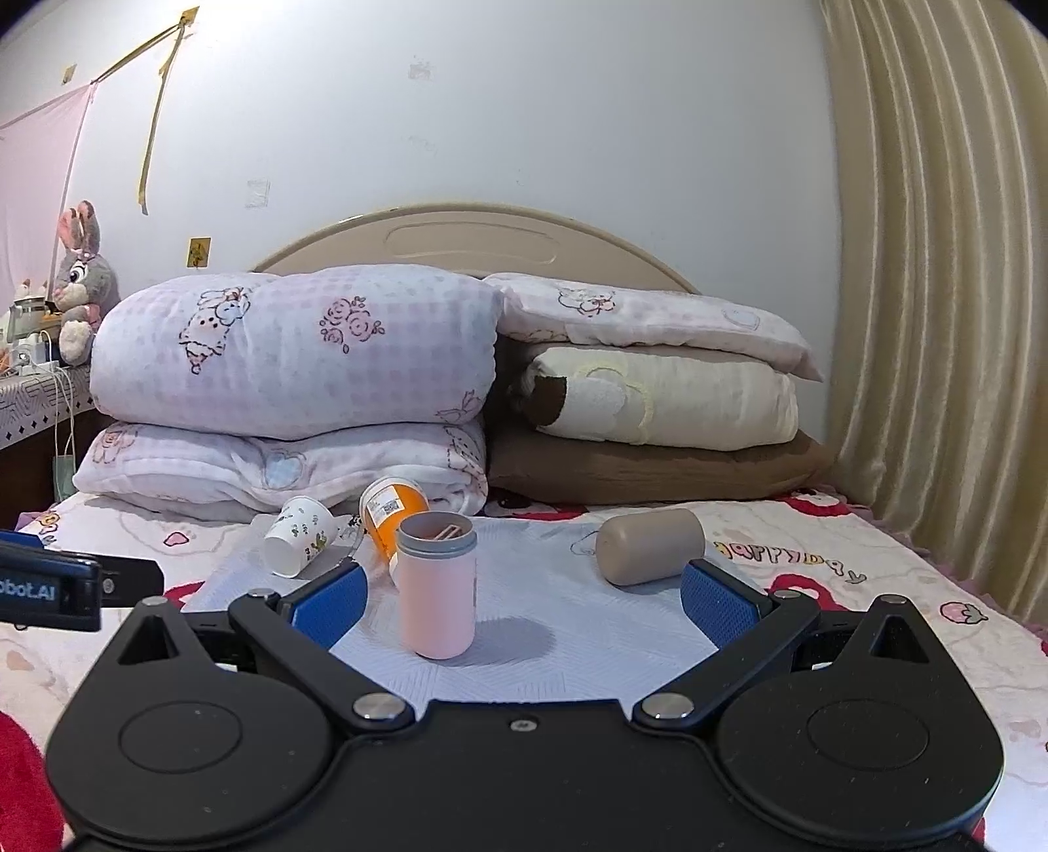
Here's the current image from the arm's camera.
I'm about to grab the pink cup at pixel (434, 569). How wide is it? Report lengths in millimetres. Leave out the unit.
61
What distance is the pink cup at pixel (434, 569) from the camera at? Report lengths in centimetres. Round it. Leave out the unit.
34
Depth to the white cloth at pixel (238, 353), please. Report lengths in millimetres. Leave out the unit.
548
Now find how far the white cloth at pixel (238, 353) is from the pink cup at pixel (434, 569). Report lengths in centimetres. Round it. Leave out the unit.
42
